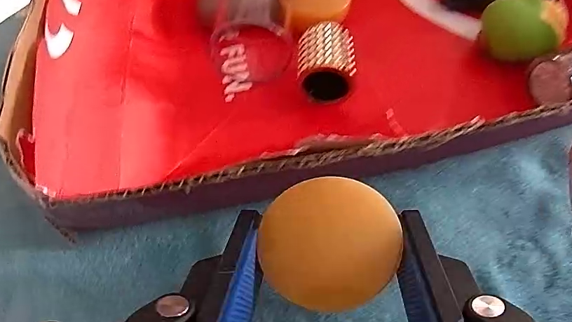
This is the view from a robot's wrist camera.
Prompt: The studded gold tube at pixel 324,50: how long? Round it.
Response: approximately 0.04 m

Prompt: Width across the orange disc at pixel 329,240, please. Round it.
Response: approximately 0.04 m

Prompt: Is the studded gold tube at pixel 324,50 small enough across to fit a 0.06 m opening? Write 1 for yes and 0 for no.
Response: 1

